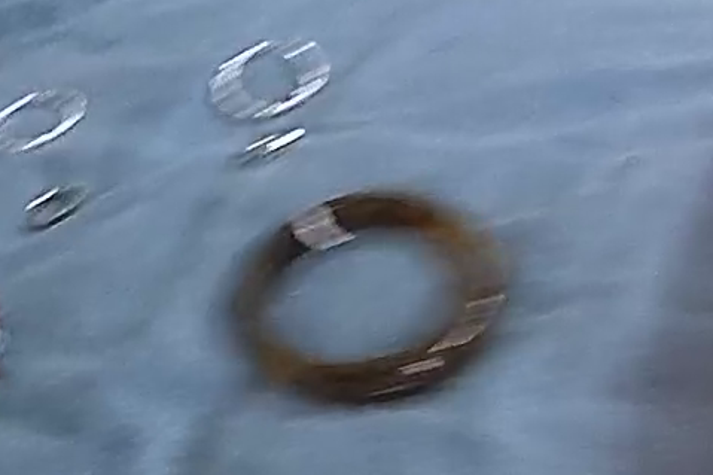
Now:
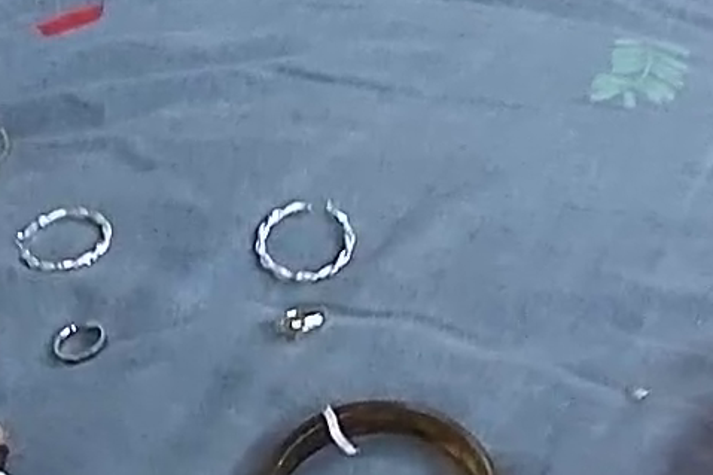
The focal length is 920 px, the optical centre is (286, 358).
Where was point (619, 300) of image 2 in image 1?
[596, 81]
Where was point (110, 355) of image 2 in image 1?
[86, 210]
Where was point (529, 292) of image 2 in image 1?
[502, 86]
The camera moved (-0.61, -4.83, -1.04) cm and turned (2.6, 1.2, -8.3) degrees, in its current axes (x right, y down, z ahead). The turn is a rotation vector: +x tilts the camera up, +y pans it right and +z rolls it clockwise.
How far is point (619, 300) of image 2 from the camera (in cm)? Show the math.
In image 1: (596, 81)
Lens distortion: too large to triangulate
Estimated depth ~ 33.1 cm
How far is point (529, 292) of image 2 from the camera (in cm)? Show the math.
In image 1: (502, 86)
Lens distortion: too large to triangulate
Estimated depth ~ 33.8 cm
